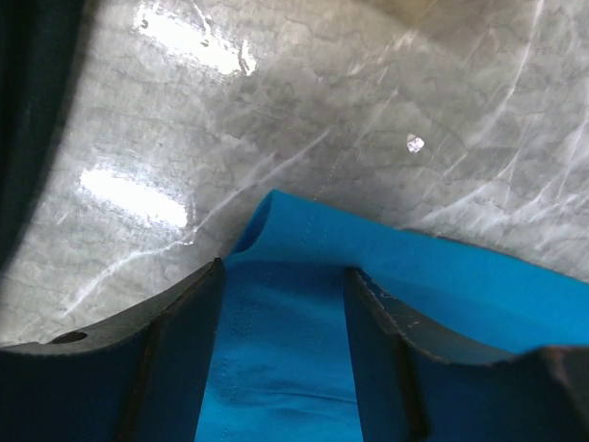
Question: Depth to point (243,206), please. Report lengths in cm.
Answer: Its depth is about 14.7 cm.

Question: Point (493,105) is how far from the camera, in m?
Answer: That's 0.142 m.

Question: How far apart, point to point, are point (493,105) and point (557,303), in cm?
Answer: Straight line: 9.2 cm.

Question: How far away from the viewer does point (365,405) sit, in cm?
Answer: About 10.3 cm.

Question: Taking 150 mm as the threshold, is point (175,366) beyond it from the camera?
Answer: no

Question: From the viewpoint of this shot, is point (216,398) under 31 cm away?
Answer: yes

